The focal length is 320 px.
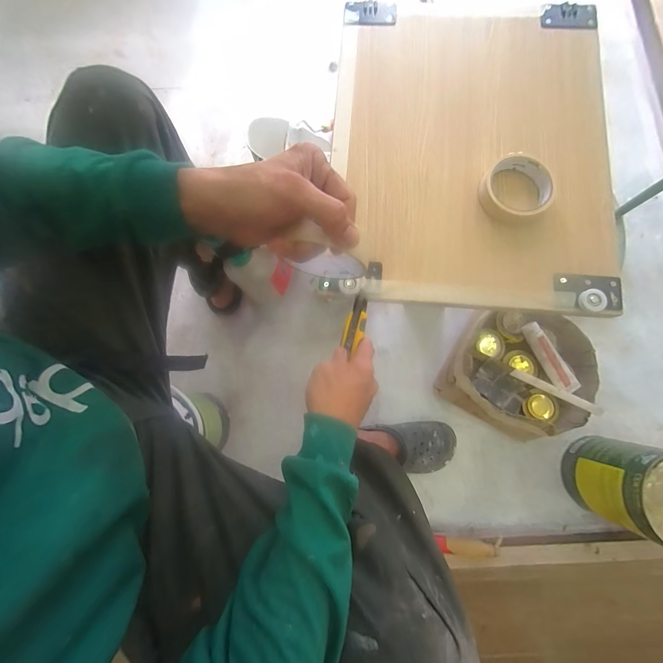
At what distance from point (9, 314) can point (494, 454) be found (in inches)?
34.52

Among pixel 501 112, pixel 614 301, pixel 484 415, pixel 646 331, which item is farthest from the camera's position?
pixel 646 331

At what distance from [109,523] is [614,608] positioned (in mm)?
1434

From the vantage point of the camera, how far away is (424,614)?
0.922 ft

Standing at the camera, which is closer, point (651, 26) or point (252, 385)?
point (252, 385)

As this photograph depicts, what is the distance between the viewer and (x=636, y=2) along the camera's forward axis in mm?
912

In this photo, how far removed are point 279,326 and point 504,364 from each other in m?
0.507

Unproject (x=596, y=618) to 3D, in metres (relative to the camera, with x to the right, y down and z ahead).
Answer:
(0.792, 0.854, 0.966)

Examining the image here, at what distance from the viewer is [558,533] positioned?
2.269 ft

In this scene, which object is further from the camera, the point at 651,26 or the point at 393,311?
the point at 651,26

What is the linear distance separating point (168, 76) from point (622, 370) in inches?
56.16

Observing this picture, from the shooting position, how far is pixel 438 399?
0.743m

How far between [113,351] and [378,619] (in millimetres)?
408

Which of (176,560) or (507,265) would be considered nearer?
(176,560)

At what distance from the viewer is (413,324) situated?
0.768 meters

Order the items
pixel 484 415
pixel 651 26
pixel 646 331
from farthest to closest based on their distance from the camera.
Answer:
1. pixel 651 26
2. pixel 646 331
3. pixel 484 415

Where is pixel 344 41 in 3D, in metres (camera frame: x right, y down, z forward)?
(0.022, -0.470, 0.505)

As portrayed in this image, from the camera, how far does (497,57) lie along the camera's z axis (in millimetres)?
485

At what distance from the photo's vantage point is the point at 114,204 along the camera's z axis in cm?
25.4

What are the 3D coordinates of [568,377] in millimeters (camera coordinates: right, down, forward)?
(491, 93, 660)

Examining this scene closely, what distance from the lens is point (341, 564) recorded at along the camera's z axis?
277 mm

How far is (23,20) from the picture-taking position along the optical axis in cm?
93.8

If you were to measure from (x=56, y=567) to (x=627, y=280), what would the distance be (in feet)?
3.644
